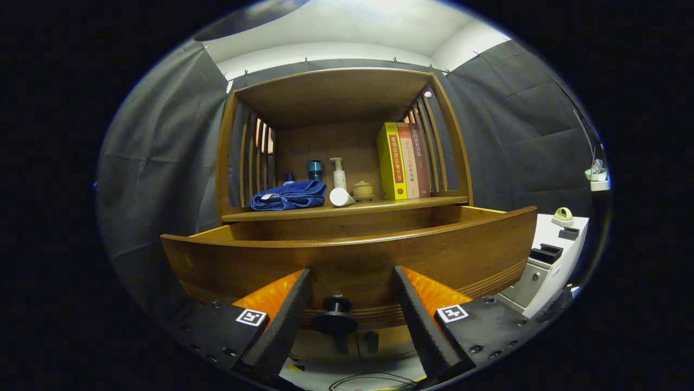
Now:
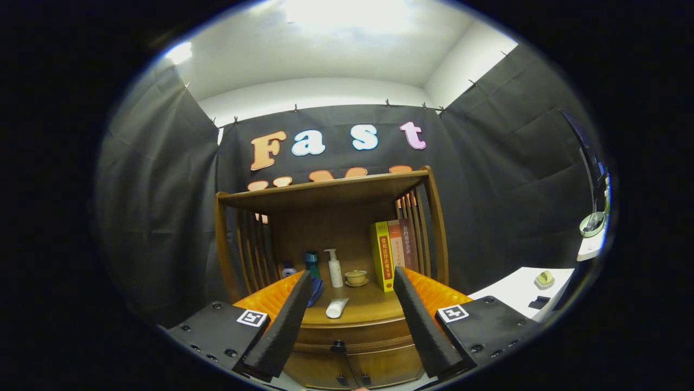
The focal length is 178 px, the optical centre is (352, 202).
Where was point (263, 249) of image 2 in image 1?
[266, 159]
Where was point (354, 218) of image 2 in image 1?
[362, 132]
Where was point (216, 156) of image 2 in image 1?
[224, 101]
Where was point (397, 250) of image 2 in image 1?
[407, 150]
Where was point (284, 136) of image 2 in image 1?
hidden
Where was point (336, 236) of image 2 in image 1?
[343, 149]
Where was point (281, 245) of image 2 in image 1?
[285, 159]
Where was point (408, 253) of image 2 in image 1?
[419, 156]
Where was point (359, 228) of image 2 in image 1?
[366, 142]
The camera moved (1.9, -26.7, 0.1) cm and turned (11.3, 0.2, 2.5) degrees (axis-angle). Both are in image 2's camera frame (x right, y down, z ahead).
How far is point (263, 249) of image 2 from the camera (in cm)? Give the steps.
Match in image 1: (266, 159)
Lens distortion: too large to triangulate
Depth by eye ≈ 62.5 cm
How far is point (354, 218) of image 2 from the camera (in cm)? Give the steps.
Match in image 1: (362, 132)
Lens distortion: too large to triangulate
Depth by eye ≈ 74.3 cm
